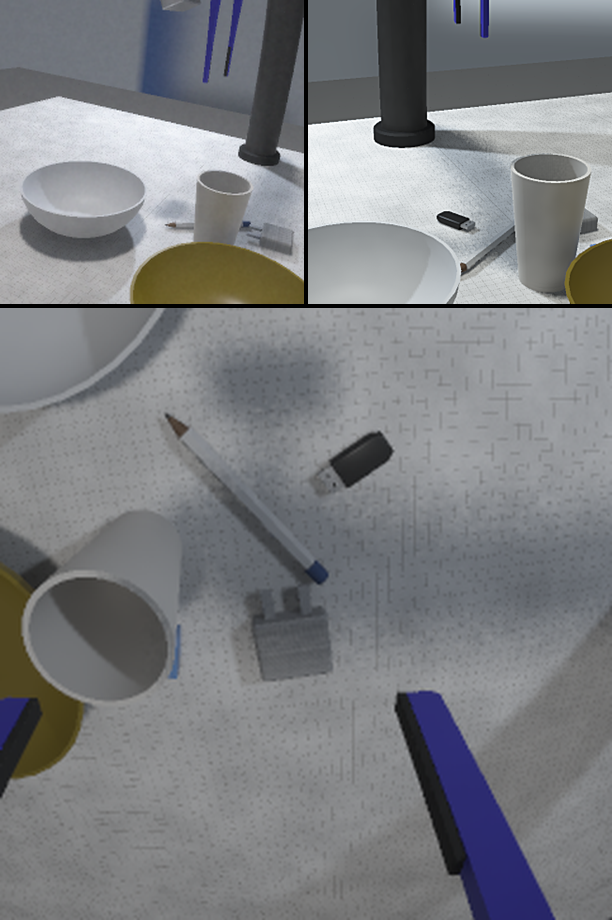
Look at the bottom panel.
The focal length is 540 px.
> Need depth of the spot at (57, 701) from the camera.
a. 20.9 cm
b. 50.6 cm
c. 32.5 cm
c
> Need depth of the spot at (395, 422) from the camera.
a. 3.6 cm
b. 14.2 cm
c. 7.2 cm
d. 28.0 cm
d
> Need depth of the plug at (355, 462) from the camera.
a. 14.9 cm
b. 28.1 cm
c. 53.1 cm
b
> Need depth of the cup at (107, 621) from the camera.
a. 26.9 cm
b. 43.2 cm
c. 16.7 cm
a
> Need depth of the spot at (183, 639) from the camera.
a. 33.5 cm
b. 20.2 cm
a
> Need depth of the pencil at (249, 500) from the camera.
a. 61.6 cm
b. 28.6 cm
b
